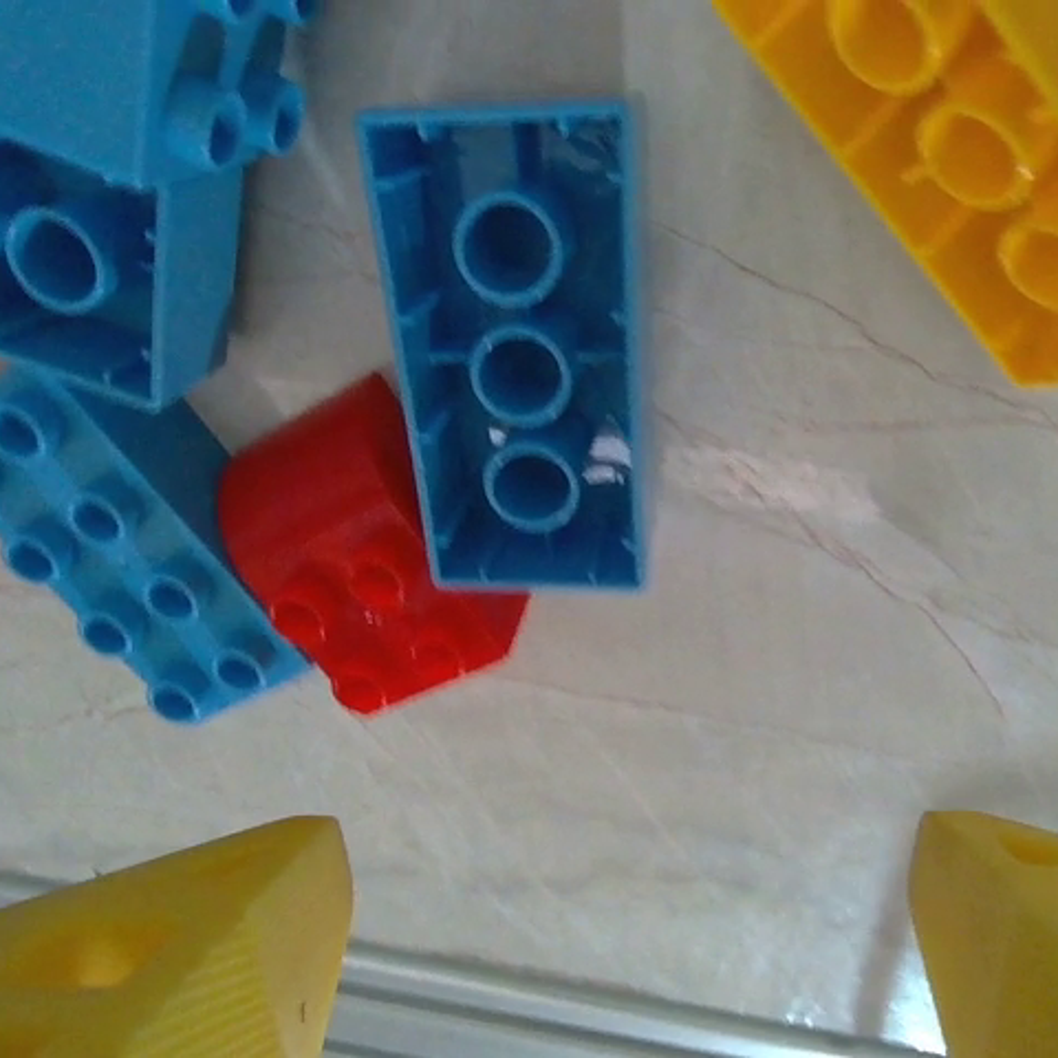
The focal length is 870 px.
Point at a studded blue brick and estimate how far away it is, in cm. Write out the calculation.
Pixel: (109, 552)
Edges: (66, 602), (219, 444)
Span in the image = √((219 − 66)² + (602 − 444)²) = 220 px
Actual span ≈ 3.6 cm
Depth = focal length × actual span ÷ span in the image = 870 × 3.6 ÷ 220 = 14.2 cm
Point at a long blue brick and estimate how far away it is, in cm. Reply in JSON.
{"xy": [510, 342], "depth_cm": 11.5}
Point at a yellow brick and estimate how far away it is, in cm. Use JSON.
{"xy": [1021, 168], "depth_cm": 8.9}
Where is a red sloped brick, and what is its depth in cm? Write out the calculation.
Pixel: (371, 574)
Edges: (280, 428), (447, 683)
Span in the image = √((447 − 280)² + (683 − 428)²) = 305 px
Actual span ≈ 4.9 cm
Depth = focal length × actual span ÷ span in the image = 870 × 4.9 ÷ 305 = 14.0 cm
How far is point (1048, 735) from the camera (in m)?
0.158
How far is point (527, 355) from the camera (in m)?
0.117
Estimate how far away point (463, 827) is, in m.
0.189
